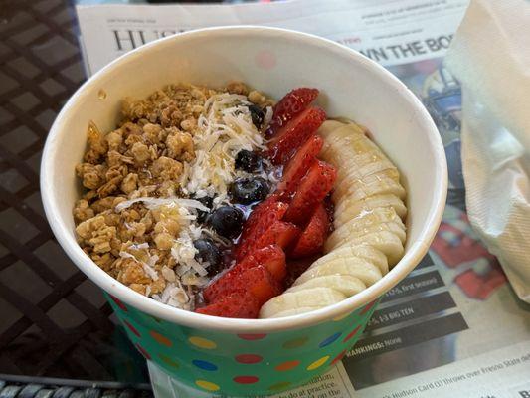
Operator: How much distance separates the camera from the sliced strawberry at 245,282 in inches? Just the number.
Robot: 12.5
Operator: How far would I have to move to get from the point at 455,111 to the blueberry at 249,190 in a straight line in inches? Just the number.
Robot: 5.7
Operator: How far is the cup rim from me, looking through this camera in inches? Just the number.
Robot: 11.4
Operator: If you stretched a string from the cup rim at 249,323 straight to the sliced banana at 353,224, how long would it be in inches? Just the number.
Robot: 2.8
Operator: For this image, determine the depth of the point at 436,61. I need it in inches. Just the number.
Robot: 18.6
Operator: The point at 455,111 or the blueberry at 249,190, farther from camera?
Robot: point at 455,111
